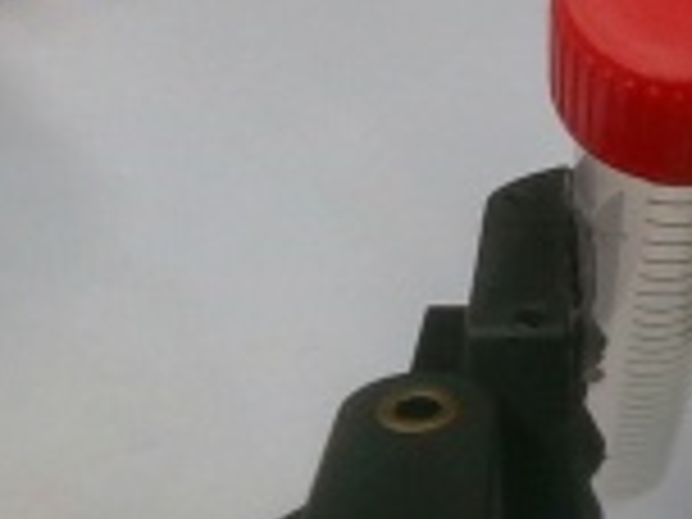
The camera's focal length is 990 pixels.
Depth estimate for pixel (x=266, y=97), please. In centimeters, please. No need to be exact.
around 34 cm
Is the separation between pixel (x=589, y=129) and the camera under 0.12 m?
yes
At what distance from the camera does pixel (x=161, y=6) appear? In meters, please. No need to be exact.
around 0.37 m
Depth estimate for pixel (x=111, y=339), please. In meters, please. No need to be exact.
around 0.29 m
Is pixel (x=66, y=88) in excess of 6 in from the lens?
yes
